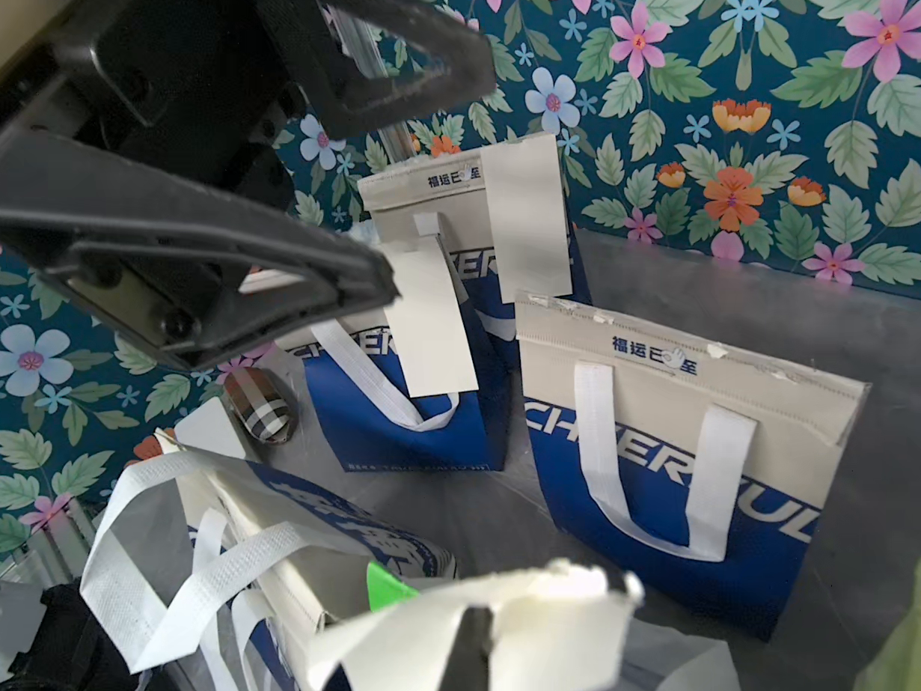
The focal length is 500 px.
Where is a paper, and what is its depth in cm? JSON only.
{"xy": [422, 316], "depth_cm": 43.9}
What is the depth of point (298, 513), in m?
0.347
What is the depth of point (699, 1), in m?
0.514
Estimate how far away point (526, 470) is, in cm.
55.4
